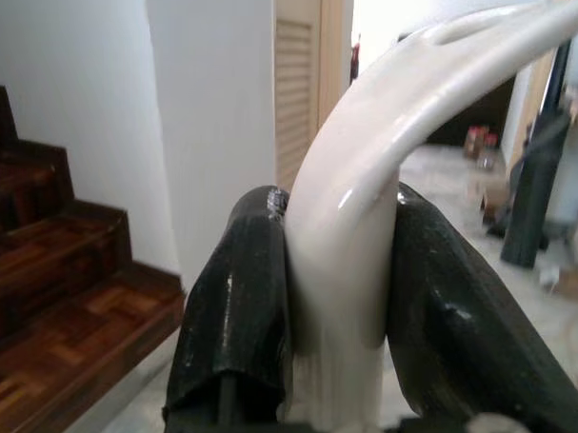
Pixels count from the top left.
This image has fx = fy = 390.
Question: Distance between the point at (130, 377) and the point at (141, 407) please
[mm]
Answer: 78

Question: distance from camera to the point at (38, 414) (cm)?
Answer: 77.0

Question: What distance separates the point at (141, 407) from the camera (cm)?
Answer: 93.2

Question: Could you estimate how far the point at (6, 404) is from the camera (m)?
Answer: 0.776

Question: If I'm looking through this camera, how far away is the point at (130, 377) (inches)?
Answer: 36.6

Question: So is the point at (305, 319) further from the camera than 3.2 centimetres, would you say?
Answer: yes

